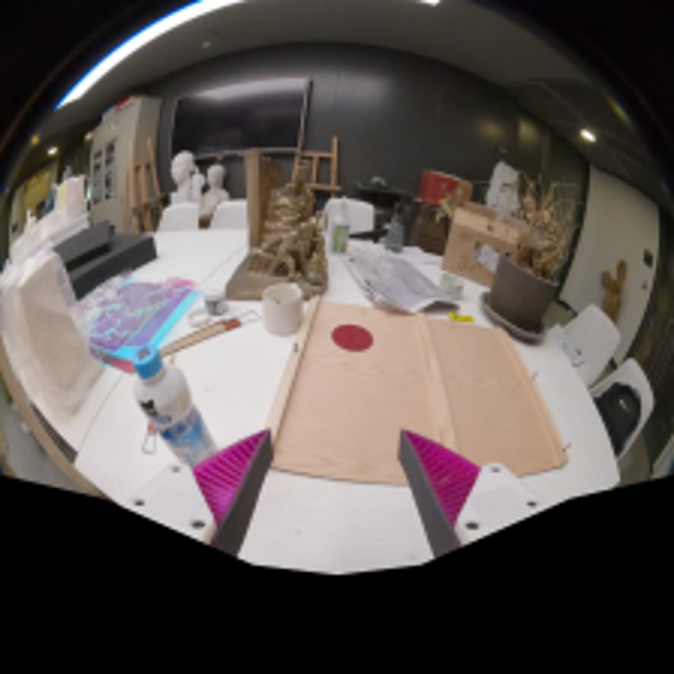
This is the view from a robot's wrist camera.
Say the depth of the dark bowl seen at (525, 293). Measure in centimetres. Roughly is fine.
61 cm
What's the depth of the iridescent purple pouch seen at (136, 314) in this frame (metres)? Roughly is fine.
0.50 m
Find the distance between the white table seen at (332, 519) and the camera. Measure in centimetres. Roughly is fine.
27 cm
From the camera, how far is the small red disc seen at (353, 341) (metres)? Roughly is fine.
0.56 m
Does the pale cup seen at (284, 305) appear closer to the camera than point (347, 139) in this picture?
Yes
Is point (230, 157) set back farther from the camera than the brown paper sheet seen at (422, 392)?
Yes
